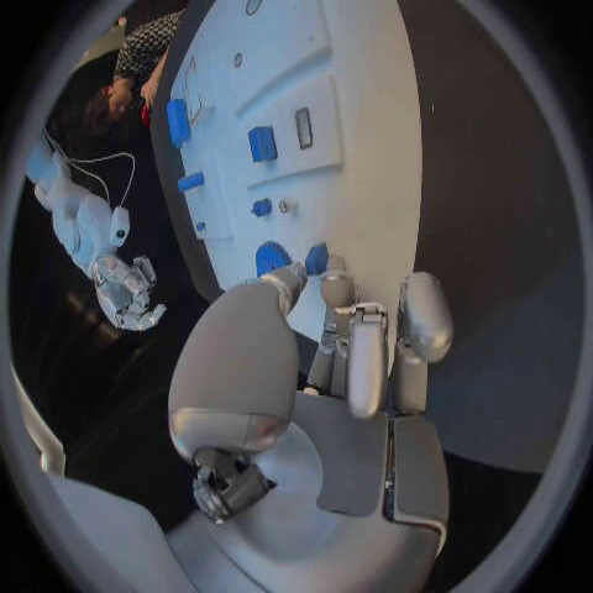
| range to the spot at (313,205) | 132 millimeters |
| the spot at (384,194) distance to camera | 94 millimeters |
| estimated depth of the spot at (394,264) | 111 millimeters |
| nearer item, the spot at (227,161) vs the spot at (311,114) | the spot at (311,114) |
| the spot at (274,153) depth estimate | 119 millimeters |
